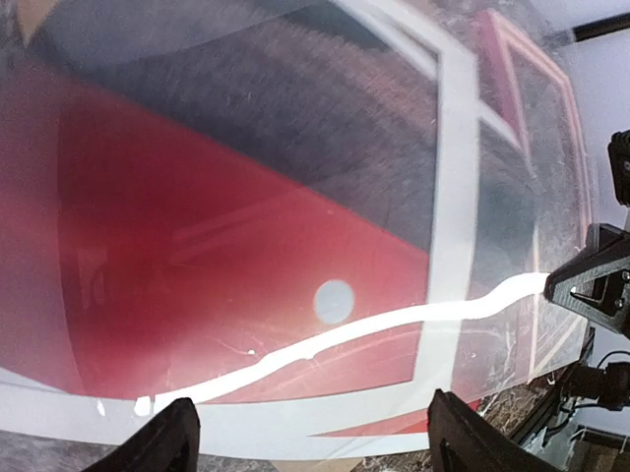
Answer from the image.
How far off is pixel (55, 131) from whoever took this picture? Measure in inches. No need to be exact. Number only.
4
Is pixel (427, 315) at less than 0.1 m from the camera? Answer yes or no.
No
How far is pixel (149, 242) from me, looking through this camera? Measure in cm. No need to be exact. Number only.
13
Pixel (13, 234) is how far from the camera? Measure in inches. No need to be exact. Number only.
4
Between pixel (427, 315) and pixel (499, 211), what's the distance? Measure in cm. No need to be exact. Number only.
14
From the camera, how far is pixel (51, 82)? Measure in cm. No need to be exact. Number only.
11
